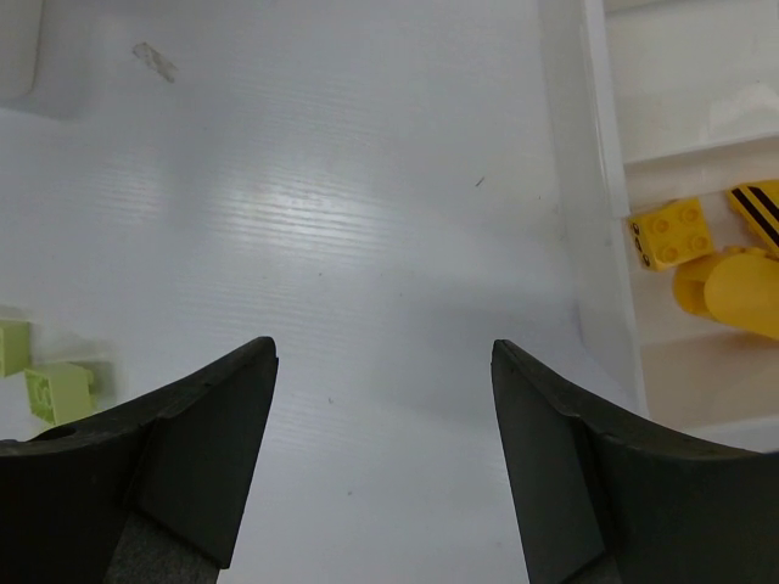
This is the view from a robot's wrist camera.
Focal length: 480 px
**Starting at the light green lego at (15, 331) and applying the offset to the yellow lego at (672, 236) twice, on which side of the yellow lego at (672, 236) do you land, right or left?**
right

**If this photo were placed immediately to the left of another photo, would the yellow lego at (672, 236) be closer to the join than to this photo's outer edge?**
yes

